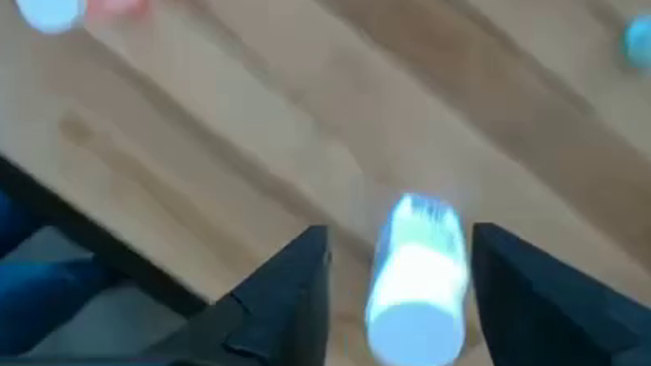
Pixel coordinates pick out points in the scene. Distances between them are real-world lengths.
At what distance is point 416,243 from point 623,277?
5.22 inches

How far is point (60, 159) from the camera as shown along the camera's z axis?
31.2 centimetres

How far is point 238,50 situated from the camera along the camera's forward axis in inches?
10.66

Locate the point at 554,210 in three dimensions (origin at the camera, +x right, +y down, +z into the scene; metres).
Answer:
(0.122, 0.014, 0.277)

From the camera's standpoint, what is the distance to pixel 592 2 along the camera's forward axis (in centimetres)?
23.5

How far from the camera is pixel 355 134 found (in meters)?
0.278

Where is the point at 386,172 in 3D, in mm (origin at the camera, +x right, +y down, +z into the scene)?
(33, -6, 284)

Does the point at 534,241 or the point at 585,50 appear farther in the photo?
the point at 534,241

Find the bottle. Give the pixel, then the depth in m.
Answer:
(417, 302), 0.208 m

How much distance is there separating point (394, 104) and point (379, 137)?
0.063ft

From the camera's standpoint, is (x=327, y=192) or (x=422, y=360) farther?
(x=327, y=192)

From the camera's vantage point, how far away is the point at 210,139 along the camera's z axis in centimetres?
29.3

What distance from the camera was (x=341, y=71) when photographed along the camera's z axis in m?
0.267

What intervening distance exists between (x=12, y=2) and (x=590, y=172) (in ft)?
1.023

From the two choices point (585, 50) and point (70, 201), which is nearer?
point (585, 50)

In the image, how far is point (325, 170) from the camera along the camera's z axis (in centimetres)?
28.9

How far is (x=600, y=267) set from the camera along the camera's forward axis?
0.285m

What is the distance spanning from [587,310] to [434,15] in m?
0.206
